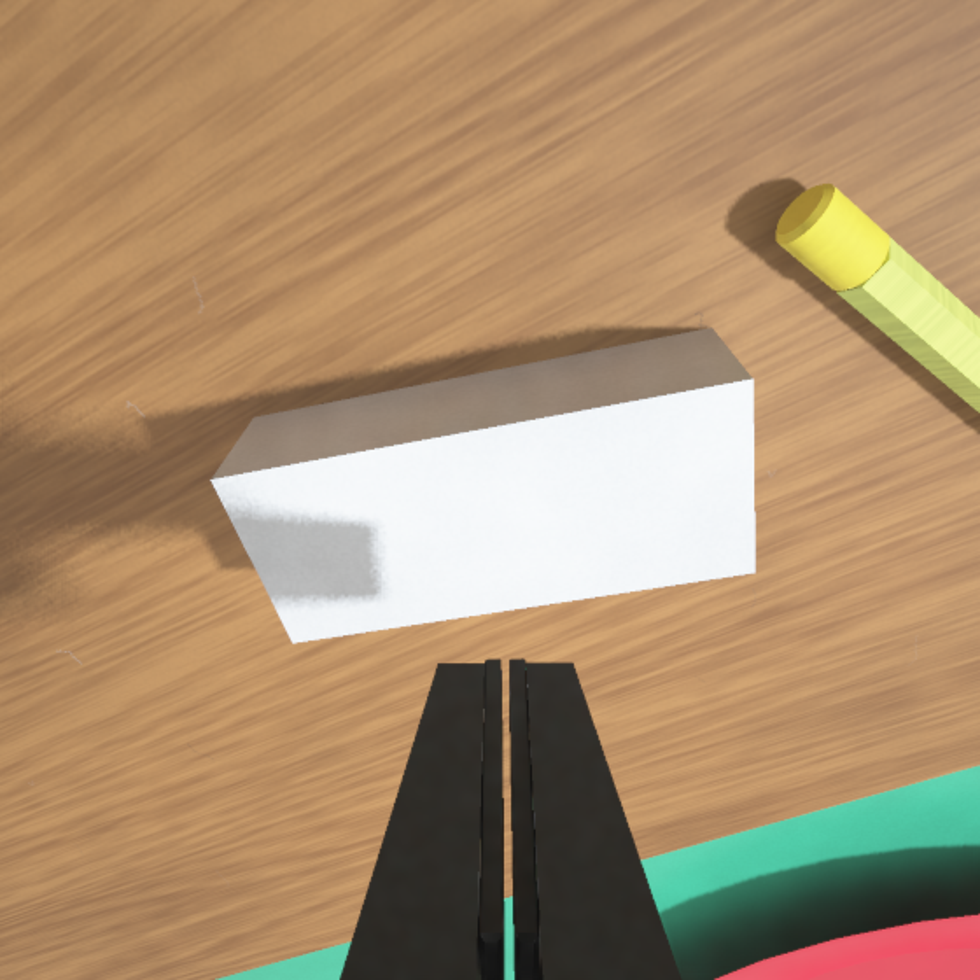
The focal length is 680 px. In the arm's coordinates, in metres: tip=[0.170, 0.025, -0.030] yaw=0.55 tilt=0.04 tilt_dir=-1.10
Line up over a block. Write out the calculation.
Block: pixel (501, 489)
Spot straight below the gripper: (504, 560)
Offset right in the picture ~ -0.001 m
Offset up in the picture ~ 0.014 m
Picture right, in the arm's axes = (cos(yaw), sin(yaw)) = (cos(0.55), sin(0.55)) = (0.853, 0.523)
Picture up, in the arm's axes = (-sin(yaw), cos(yaw)) = (-0.523, 0.853)
Move = offset right * picture right + offset up * picture up = -0.001 * (0.853, 0.523) + 0.014 * (-0.523, 0.853) = (-0.008, 0.011) m
Goal = tip + move = (0.170, 0.025) + (-0.008, 0.011) = (0.162, 0.036) m
Distance to move = sqrt((-0.008)**2 + 0.011**2) = 0.014 m
Already lined up (within 0.02 m)? 0.014 < 0.02, so yes
